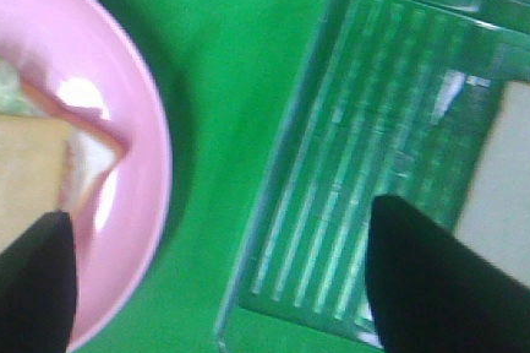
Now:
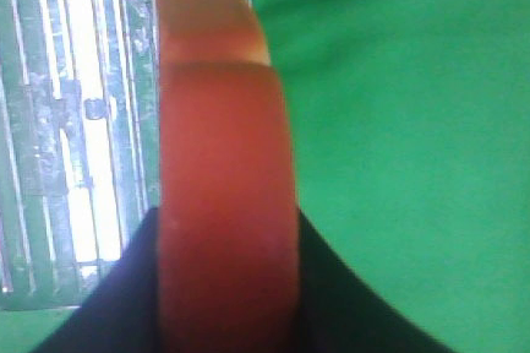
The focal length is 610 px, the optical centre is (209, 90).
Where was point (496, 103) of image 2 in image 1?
out of view
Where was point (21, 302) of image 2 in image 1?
[260, 305]
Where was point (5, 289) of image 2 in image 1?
[251, 289]
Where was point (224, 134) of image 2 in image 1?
out of view
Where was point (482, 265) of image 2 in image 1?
out of view
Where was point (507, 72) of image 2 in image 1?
out of view
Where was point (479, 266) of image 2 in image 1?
out of view
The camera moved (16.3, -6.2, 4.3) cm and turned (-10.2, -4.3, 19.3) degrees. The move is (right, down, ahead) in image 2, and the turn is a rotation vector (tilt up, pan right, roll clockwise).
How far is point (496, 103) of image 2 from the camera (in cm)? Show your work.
In image 1: out of view, so can't triangulate
Depth by eye ≈ 24.7 cm
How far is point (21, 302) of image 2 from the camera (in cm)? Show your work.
In image 1: (260, 305)
Lens distortion: small
With the camera's turn undone = (260, 305) rotated by (10.2, 4.3, -19.3) degrees = (351, 158)
Shift in x = 351 − 21 = 330 px
Pixels from centre = 351 − 209 = 142 px
Depth = (focal length × move right − pixels from centre × move ahead) / shift = (610 × 16.3 − 142 × 4.3) / 330 = (9943 − 610.6) / 330 = 9332.4 / 330 = 28.3 cm
